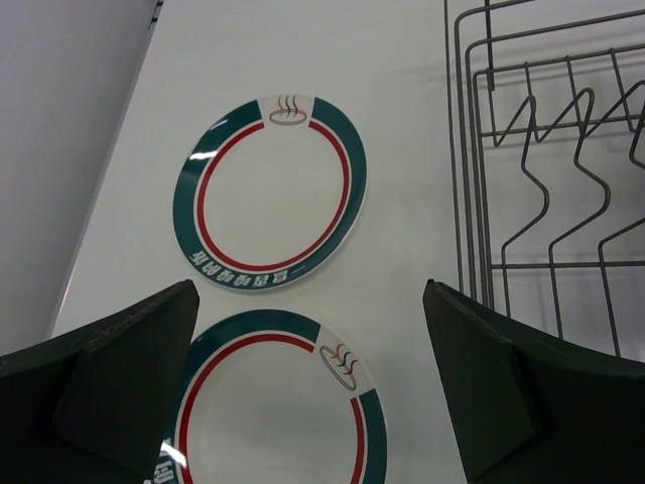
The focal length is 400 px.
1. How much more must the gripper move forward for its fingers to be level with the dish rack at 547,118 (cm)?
about 20.3 cm
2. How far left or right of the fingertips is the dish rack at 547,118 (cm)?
right by 19.1 cm
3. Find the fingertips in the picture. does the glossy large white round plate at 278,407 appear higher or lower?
lower
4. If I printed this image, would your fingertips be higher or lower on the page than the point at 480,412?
higher
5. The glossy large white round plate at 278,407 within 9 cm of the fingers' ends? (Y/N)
N
